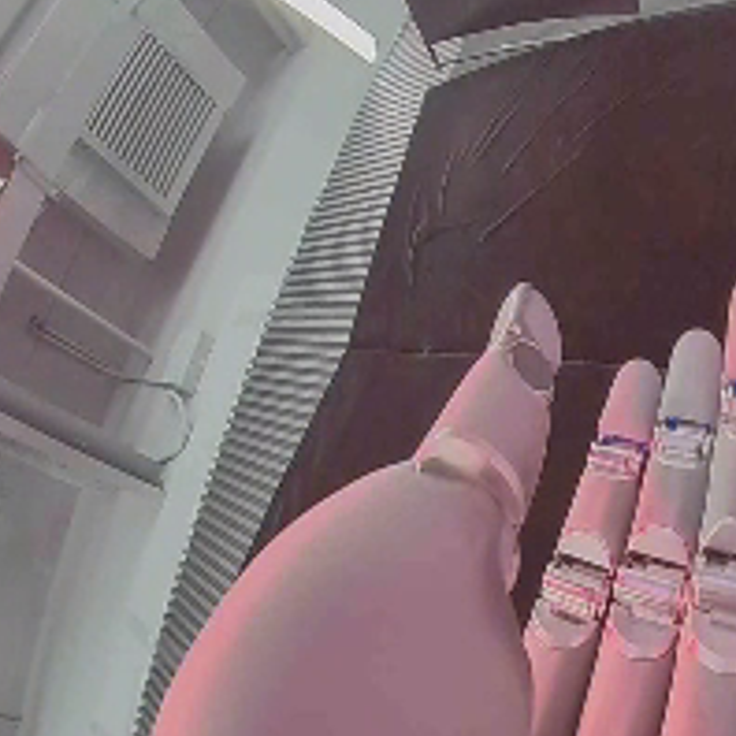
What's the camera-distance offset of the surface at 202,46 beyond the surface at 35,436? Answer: about 0.78m
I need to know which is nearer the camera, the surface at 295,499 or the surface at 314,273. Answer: the surface at 295,499
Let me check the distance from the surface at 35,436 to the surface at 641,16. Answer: about 2.07m
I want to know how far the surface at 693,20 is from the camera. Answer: about 0.91m
